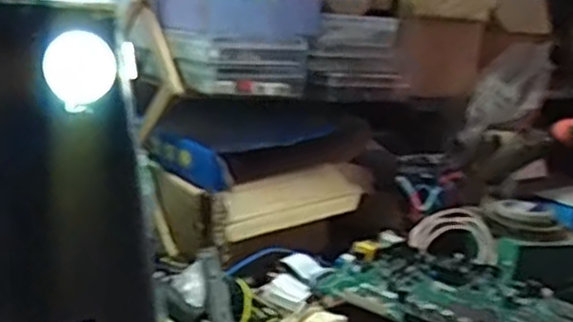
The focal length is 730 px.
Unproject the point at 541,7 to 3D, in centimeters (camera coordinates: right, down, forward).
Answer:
(32.5, -19.9, 100.2)

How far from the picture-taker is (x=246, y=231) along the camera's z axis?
0.749 metres

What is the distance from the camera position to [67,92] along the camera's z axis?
1.299 meters

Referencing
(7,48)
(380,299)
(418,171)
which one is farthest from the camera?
(7,48)

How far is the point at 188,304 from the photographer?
67.6 centimetres

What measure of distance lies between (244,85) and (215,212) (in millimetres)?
135

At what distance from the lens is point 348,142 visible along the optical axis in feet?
2.852

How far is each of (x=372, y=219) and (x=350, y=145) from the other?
0.091 meters

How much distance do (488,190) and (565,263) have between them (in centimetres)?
11.6

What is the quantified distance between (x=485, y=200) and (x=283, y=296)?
0.314m

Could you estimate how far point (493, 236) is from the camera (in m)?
0.779

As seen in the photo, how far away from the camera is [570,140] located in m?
0.719

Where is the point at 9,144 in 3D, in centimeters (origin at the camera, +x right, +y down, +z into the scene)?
(-37.6, -2.3, 95.2)

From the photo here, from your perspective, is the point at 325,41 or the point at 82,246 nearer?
the point at 325,41

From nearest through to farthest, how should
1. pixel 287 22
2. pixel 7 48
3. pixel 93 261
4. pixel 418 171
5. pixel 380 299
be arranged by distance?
pixel 380 299
pixel 287 22
pixel 418 171
pixel 7 48
pixel 93 261

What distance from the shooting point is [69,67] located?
131.6 cm

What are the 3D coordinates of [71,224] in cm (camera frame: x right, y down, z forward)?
(-30.1, 8.9, 99.4)

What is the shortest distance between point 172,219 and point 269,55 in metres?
0.222

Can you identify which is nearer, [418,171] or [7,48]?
[418,171]

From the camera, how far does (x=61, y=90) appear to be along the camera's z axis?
130.7 cm

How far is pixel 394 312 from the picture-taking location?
611mm

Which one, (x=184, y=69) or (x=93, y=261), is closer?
(x=184, y=69)

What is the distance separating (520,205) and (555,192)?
0.202 metres
